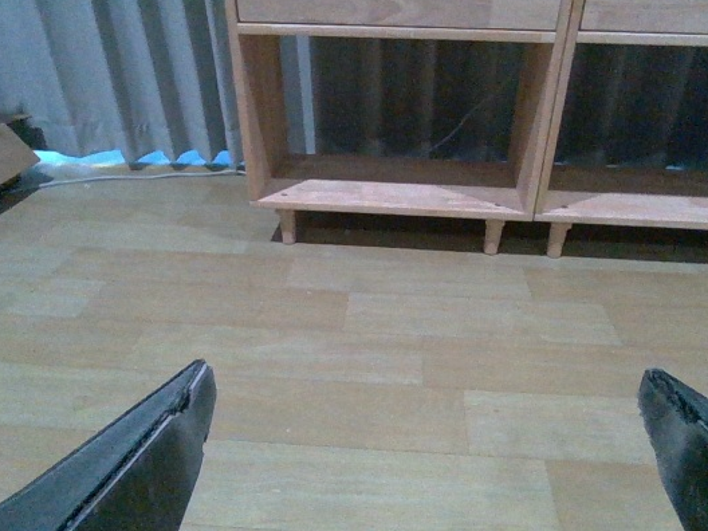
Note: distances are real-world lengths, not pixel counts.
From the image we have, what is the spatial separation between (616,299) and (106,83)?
135.6cm

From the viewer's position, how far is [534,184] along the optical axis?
43.45 inches

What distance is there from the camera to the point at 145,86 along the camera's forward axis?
1.463 metres

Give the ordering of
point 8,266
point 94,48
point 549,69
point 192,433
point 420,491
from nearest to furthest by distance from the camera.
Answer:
point 192,433 < point 420,491 < point 549,69 < point 8,266 < point 94,48

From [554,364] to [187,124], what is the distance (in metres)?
1.168

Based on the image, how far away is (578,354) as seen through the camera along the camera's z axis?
2.917 feet

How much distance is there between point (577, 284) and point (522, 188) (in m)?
0.250

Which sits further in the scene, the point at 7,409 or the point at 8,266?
the point at 8,266

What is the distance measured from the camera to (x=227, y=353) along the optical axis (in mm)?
902

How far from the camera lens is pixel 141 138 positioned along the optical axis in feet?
5.098

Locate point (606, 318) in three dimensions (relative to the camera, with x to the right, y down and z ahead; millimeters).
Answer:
(469, 98, 969)

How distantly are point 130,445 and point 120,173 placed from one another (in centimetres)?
166.9

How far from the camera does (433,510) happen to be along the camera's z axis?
65.4 cm

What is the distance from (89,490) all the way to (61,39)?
1628 millimetres

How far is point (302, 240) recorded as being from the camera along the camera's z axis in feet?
4.036

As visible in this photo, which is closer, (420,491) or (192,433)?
(192,433)

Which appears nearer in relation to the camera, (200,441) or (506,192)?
(200,441)

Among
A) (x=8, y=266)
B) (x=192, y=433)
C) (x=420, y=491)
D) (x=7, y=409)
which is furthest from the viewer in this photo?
(x=8, y=266)

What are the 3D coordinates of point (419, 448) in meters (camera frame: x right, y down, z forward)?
(0.090, 0.253, 0.733)

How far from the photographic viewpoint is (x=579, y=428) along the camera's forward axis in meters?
0.756

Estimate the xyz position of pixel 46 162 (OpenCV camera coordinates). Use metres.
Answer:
(-0.921, -0.308, 1.639)

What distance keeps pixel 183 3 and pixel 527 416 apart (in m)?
1.219

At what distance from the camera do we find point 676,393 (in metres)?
0.089
